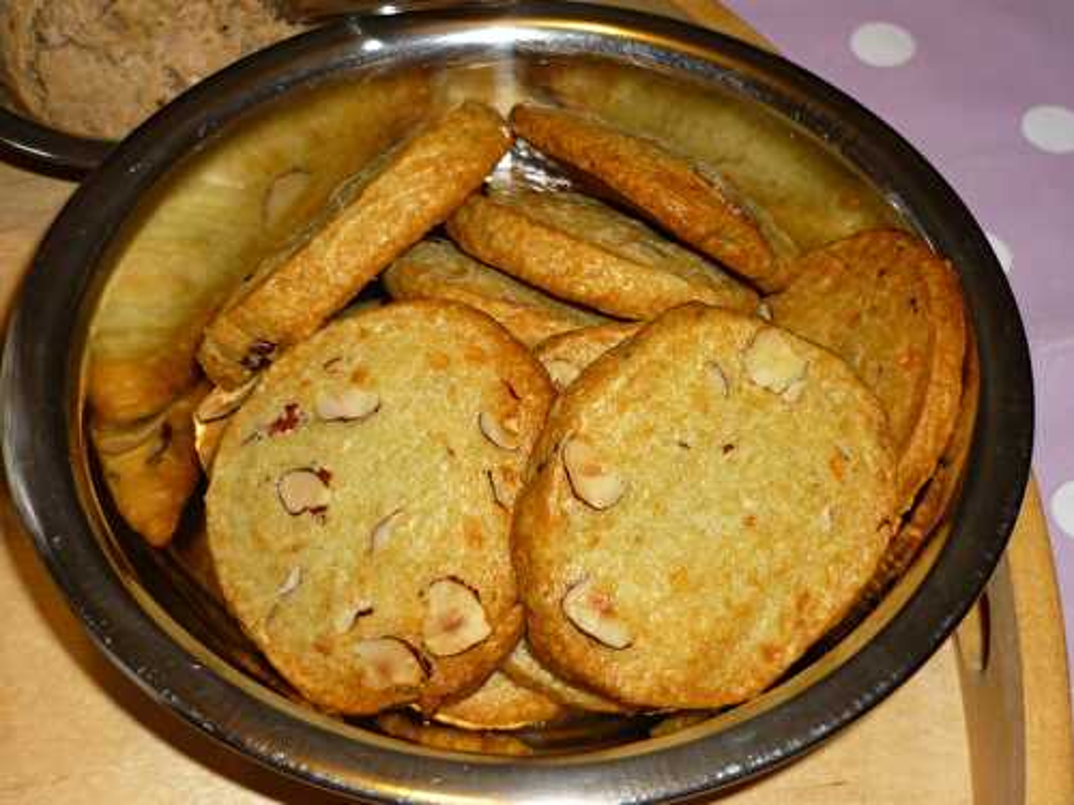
[request] Estimate how far from the lens the hazelnut slice at pixel (452, 619) is. Round it.
[reply] 28 cm.
[request] Give the depth of the round savory biscuit at pixel (379, 507) relative to the camera. Round it.
[reply] 29 cm.
[request] Checking: how far is the oval biscuit at pixel (589, 254) from my camera right now? Round it.
[reply] 29 cm.
[request] What's the camera's distance to the surface at (797, 209)? Round it.
[reply] 33 cm.
[request] how far away is the surface at (477, 299) from the camera in this shot
Round it.
[reply] 30 cm.
[request] What's the z-distance of the surface at (935, 688) from the camera? Round it.
[reply] 32 cm.
[request] Let me know the depth of the surface at (989, 110). Round it.
[reply] 41 cm.
